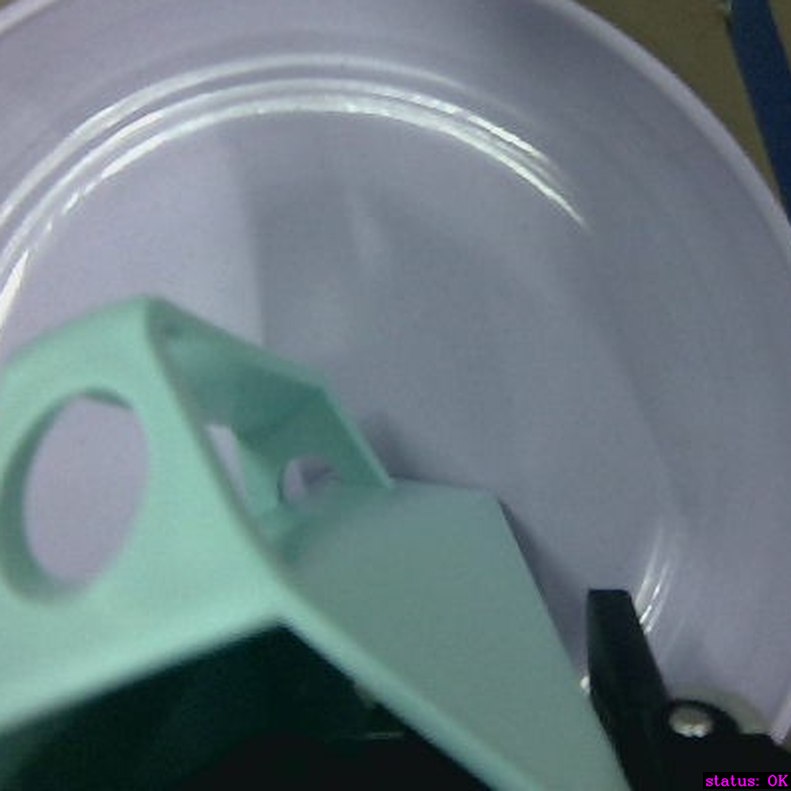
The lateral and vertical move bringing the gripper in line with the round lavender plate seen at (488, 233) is 1.0 cm to the left and 7.1 cm up.
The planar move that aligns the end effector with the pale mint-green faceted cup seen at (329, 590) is 2.8 cm to the left and 3.4 cm up.
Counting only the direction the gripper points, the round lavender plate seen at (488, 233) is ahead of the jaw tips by 3.4 cm.
